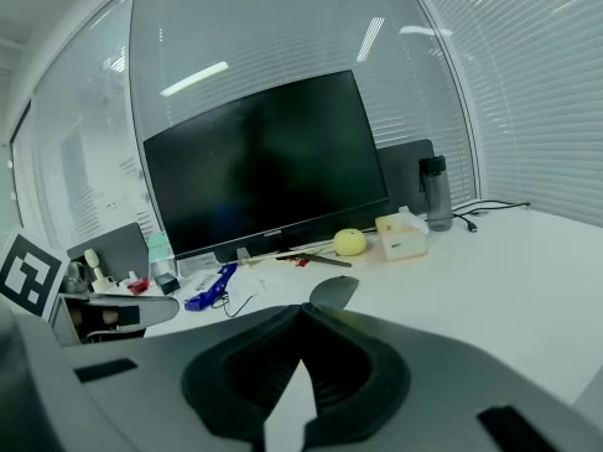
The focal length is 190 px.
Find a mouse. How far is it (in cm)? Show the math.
Position in the image: (333, 290)
Opposite edges: (314, 288), (354, 294)
Apparent span = √((354 - 314)² + (294 - 288)²) = 40 px
Actual span ≈ 7.7 cm
Depth = focal length × actual span / apparent span = 190 × 7.7 / 40 = 36.6 cm
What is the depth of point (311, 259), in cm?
48.9
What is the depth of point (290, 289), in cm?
39.5
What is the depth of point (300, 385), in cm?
17.6
